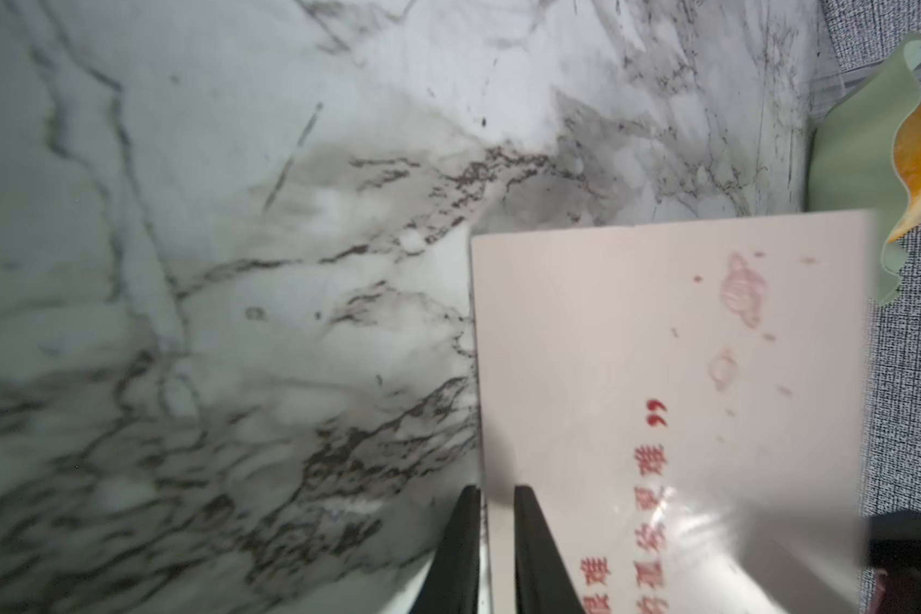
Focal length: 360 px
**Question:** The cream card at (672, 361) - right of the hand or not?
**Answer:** Yes

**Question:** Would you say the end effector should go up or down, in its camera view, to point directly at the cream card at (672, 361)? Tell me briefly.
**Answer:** Up, toward the cream card at (672, 361).

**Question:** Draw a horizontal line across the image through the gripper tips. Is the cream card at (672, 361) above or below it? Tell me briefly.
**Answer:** In the image, the cream card at (672, 361) is above the gripper tips.

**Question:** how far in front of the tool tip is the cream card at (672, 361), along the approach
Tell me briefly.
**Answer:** Roughly 1.2 cm.

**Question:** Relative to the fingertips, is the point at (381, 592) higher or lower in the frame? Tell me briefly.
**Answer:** The point at (381, 592) is lower in the frame.

